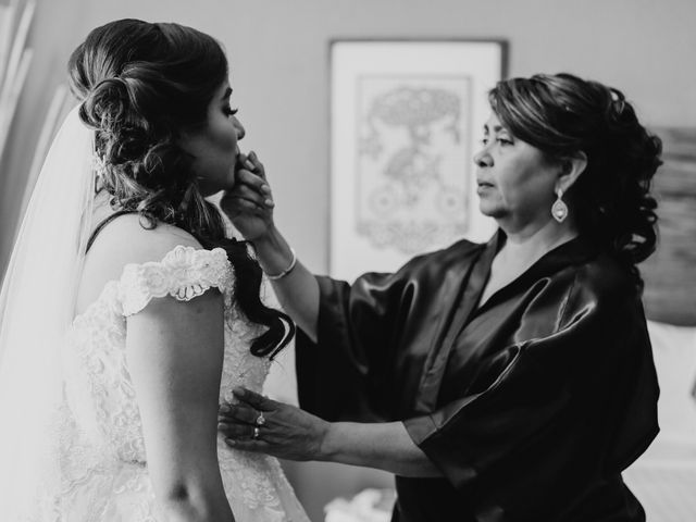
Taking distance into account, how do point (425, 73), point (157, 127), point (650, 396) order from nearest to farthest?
point (157, 127), point (650, 396), point (425, 73)

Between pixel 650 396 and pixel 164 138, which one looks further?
pixel 650 396

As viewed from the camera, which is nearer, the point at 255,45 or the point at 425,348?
the point at 425,348

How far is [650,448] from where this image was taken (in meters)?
2.90

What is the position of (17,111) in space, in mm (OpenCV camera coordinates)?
(-1291, -585, 3234)

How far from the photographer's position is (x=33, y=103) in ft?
10.6

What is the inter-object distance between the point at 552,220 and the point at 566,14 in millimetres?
1700

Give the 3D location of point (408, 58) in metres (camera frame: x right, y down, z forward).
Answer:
(0.23, -0.78, 3.20)

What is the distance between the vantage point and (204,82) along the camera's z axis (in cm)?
121

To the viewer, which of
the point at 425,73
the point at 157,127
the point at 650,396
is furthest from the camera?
the point at 425,73

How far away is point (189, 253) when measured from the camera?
1.10 meters

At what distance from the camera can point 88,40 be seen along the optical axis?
1191 millimetres

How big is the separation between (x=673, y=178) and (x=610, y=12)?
69 centimetres

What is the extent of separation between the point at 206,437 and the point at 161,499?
0.31 feet

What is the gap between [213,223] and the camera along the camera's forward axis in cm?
126

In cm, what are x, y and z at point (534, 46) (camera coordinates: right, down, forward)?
(72, -83, 321)

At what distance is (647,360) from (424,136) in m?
1.75

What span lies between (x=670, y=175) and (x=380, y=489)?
1.66 m

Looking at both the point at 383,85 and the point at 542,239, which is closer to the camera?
the point at 542,239

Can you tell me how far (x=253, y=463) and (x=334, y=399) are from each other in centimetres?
60

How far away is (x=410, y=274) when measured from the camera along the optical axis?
6.41 feet

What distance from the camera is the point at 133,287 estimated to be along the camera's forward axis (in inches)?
41.4

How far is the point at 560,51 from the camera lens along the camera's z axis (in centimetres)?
321
